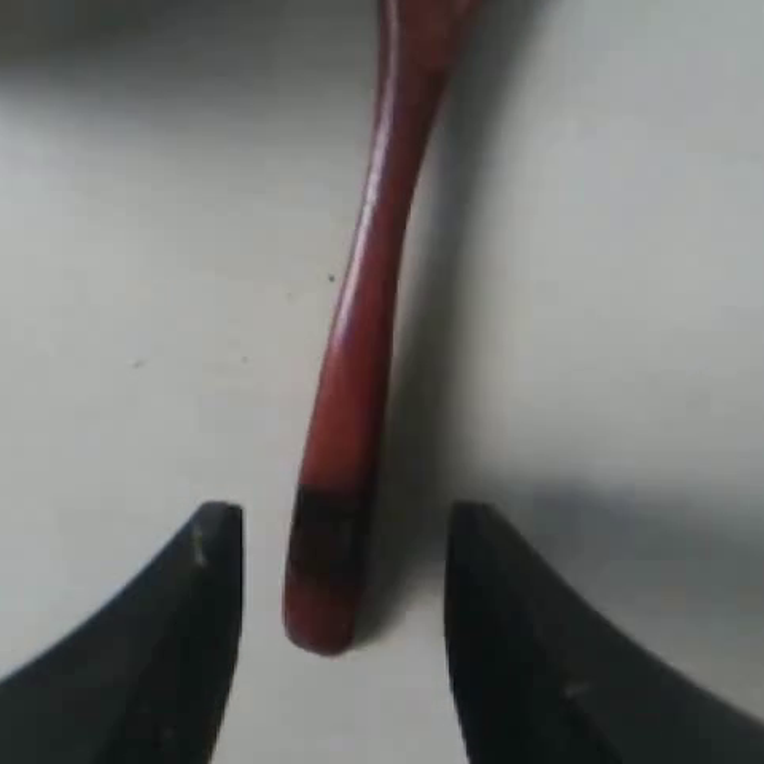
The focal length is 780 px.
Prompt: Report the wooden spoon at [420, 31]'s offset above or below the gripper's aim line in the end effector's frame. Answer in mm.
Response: up 75 millimetres

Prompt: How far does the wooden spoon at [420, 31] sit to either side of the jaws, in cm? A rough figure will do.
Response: right 1 centimetre

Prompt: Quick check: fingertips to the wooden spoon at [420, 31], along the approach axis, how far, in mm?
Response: around 17 millimetres

